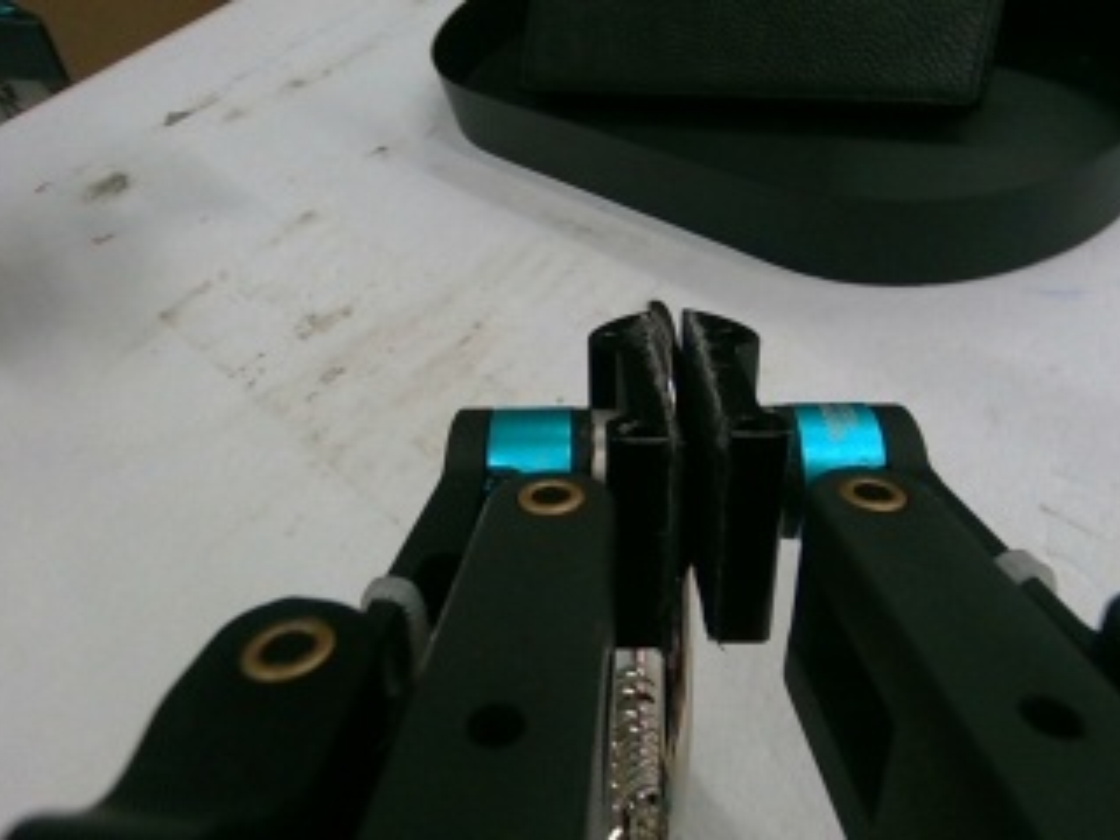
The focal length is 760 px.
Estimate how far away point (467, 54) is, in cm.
36.6
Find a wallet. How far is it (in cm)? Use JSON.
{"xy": [831, 50], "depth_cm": 26.9}
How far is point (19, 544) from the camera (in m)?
0.232
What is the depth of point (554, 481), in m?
0.079
